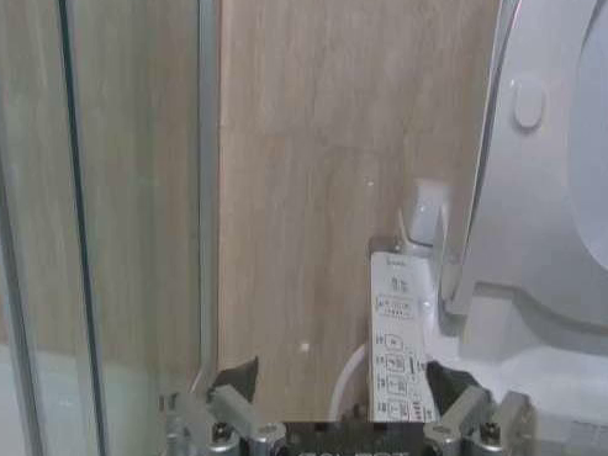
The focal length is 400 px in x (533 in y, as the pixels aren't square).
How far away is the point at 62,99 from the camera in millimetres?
364

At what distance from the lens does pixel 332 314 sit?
0.870 m

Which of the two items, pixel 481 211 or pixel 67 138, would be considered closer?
pixel 67 138

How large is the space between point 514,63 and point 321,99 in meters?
0.397

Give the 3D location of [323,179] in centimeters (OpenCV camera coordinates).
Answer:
(3.9, -7.2, 79.6)

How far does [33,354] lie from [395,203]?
1.990 ft

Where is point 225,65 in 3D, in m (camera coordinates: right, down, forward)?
(-0.149, -0.230, 0.778)

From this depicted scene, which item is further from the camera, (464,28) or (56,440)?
(464,28)

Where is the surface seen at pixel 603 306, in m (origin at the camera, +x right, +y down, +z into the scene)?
(0.348, 0.068, 0.439)

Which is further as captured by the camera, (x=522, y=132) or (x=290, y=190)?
(x=290, y=190)

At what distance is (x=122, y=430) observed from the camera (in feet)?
2.025

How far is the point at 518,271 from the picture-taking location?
437 mm

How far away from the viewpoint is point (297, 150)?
791mm

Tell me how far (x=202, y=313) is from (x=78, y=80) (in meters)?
0.519

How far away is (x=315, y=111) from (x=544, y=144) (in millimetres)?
441

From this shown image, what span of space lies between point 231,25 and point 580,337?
683mm

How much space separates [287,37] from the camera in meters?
0.757

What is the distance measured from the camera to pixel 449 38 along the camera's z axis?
0.726m

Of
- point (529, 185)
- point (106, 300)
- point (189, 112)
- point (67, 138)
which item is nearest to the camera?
point (67, 138)

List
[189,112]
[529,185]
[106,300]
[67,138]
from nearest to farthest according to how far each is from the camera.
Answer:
[67,138] → [529,185] → [106,300] → [189,112]

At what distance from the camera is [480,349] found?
49.1 cm

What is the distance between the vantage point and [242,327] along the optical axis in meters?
0.866

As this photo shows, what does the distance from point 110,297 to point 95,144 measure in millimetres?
158
